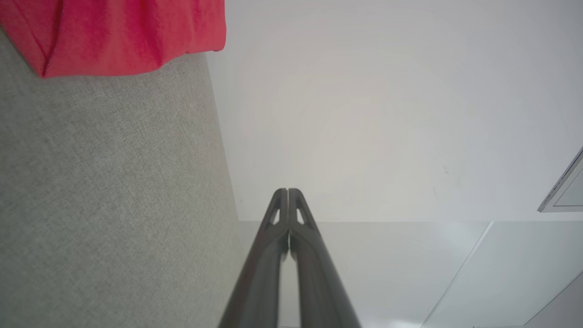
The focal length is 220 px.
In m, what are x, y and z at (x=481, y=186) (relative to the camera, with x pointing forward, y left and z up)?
(0.680, -0.596, -0.083)

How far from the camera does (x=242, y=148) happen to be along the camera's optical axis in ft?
2.26

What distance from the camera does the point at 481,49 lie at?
0.49m

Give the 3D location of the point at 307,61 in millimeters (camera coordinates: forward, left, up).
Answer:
(550, -42, 240)

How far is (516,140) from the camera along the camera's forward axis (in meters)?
0.60

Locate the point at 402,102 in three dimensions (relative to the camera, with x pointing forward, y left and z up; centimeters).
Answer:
(58.0, -29.3, 14.8)

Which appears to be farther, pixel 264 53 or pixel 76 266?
pixel 264 53

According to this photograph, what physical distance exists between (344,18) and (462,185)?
1.993ft

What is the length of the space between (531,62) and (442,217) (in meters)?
0.50

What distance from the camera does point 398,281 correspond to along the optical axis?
3.343ft

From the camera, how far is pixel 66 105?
0.431 feet

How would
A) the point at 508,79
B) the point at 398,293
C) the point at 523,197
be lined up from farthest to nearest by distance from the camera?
the point at 398,293 > the point at 523,197 > the point at 508,79

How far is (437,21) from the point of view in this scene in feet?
1.57

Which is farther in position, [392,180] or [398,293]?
[398,293]

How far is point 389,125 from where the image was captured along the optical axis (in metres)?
0.62

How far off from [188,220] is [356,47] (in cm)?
50.7

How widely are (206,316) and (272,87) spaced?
1.651 ft

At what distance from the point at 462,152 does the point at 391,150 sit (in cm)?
20.0

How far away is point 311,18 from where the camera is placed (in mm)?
502

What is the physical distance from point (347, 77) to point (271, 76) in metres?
0.19

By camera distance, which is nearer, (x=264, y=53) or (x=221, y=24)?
(x=221, y=24)

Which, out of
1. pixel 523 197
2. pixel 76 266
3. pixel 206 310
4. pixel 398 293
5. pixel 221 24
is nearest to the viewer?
pixel 76 266

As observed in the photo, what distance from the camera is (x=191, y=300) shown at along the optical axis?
28.9 cm
